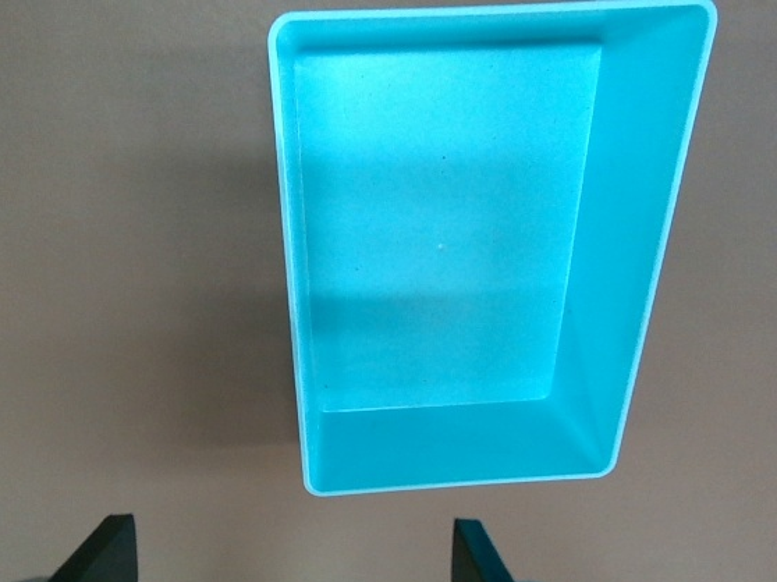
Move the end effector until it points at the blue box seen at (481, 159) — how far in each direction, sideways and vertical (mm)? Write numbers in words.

One hundred twenty-five millimetres right and one hundred sixty-five millimetres up

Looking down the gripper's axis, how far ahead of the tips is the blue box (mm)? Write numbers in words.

Two hundred sixty-five millimetres

